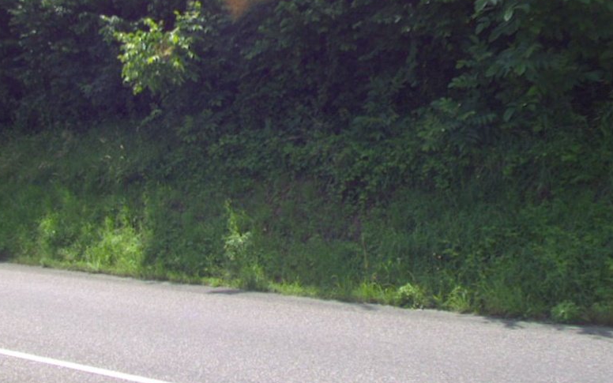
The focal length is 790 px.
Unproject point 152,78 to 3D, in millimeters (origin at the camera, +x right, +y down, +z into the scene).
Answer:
(-2715, -1947, 13673)

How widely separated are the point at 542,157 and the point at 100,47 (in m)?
9.85

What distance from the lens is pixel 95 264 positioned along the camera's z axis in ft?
42.7

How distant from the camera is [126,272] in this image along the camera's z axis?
486 inches

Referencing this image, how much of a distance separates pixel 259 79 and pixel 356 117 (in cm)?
204

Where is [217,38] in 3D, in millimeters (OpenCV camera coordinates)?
(-1681, -2804, 14705)

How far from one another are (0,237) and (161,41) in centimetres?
506

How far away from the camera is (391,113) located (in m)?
13.0

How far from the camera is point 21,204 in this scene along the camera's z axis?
15341mm

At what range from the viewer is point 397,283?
10.5 m

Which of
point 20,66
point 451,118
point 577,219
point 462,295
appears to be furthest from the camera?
point 20,66

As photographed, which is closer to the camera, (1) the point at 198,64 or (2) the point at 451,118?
(2) the point at 451,118

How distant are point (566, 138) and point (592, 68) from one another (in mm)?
931

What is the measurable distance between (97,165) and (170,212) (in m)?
2.43

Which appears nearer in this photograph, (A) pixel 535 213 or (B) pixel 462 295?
(B) pixel 462 295

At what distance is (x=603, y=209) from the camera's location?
10.4m

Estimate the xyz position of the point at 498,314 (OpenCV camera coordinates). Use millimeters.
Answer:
(2170, 1384, 9730)

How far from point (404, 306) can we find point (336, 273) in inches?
57.9

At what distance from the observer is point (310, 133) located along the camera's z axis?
12.9 meters

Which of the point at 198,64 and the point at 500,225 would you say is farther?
the point at 198,64

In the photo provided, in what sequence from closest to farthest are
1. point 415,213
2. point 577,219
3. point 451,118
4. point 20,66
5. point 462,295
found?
point 462,295 < point 577,219 < point 415,213 < point 451,118 < point 20,66

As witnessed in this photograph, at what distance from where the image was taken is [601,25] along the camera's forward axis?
35.0 feet

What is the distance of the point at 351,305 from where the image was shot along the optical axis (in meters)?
10.1
